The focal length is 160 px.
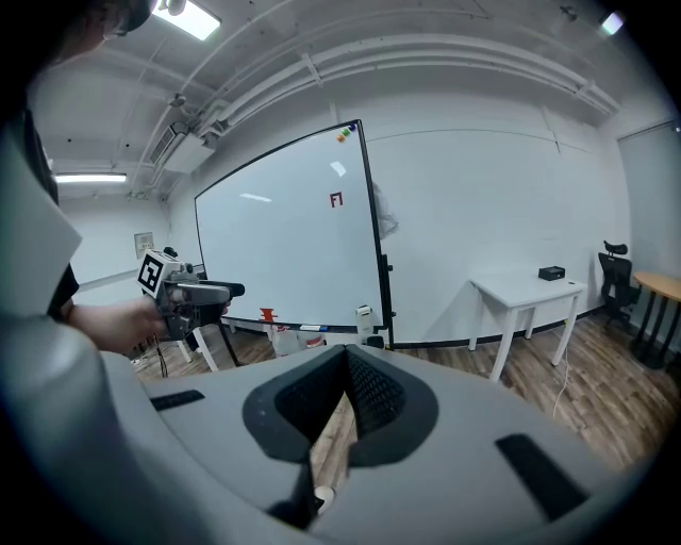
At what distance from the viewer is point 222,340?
2.140m

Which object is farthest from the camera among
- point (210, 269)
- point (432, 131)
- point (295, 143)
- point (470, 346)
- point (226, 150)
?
point (226, 150)

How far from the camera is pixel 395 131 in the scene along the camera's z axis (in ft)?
4.048

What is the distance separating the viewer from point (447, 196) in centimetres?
124.1

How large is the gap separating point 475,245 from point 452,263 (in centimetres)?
28.0

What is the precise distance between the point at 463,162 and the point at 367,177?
1321 mm

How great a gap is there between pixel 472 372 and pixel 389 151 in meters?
2.209

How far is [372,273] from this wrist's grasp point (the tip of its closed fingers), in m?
0.560

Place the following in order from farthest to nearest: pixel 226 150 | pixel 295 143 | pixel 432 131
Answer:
pixel 226 150
pixel 432 131
pixel 295 143

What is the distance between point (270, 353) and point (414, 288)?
1881 mm

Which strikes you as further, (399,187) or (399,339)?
(399,339)

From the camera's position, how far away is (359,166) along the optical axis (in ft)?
1.891

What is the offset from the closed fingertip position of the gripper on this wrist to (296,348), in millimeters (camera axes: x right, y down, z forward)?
(-473, 765, 1403)

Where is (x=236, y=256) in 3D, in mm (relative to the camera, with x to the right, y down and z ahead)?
(-623, -75, 838)

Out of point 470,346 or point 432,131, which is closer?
point 432,131

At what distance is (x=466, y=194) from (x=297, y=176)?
4.804ft

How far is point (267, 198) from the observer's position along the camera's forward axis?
0.711m

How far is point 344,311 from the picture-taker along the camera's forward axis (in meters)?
0.718

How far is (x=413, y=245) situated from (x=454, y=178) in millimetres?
753

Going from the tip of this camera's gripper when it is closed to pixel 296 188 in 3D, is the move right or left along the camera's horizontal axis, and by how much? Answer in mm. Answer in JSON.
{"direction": "left", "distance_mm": 204}

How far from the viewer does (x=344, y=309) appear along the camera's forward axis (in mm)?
716

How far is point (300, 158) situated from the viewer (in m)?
0.627

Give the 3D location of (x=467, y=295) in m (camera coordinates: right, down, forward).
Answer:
(1.234, 0.264, 1.351)

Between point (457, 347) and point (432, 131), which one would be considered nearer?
point (432, 131)

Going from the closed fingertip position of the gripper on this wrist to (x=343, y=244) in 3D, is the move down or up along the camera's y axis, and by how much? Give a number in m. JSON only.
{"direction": "up", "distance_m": 0.155}

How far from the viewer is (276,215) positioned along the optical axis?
28.15 inches

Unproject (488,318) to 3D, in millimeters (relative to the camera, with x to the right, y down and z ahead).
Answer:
(1547, 532, 1319)
